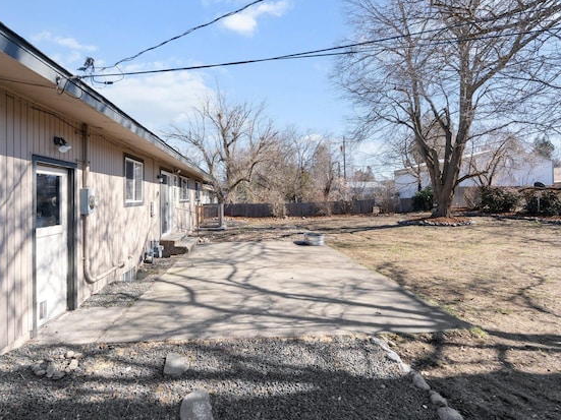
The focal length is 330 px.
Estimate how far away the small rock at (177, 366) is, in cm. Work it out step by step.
Endpoints: (163, 365), (189, 365)
Physical size: about 22.5 cm
Apparent size = 189 - 163 = 26 px
Depth = focal length * physical size / apparent size = 330 * 22.5 / 26 = 285.6 cm
